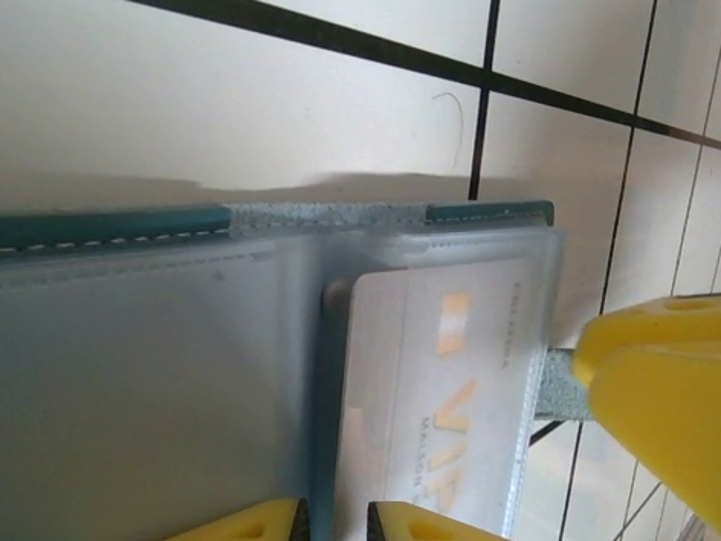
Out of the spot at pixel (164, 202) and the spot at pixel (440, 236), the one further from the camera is the spot at pixel (440, 236).
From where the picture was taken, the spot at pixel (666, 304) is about 15.7 centimetres away.
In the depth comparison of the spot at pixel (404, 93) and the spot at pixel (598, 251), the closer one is the spot at pixel (404, 93).
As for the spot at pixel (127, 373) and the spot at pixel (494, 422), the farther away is the spot at pixel (494, 422).
